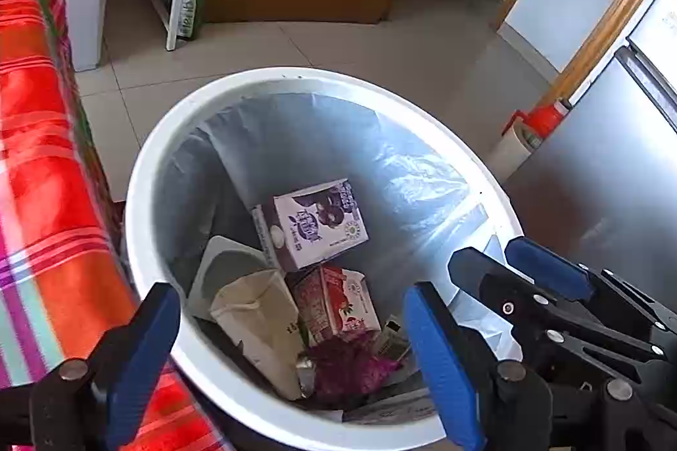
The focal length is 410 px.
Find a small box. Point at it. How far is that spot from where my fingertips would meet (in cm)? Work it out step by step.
Where the fingertips would meet: at (289, 288), depth ≈ 13.1 cm
Small box: at (304, 227), depth ≈ 27.7 cm
Ahead = object depth − fingertip depth = 27.7 − 13.1 = 14.6 cm
Right of the fingertips ≈ 1.0 cm
Down from the fingertips ≈ -0.4 cm
Total distance = √(ahead² + right² + down²) = √(14.6² + 1.0² + (-0.4)²) = 14.6 cm
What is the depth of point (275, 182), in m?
0.319
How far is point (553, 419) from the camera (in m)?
0.056
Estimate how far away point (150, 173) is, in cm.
18.8
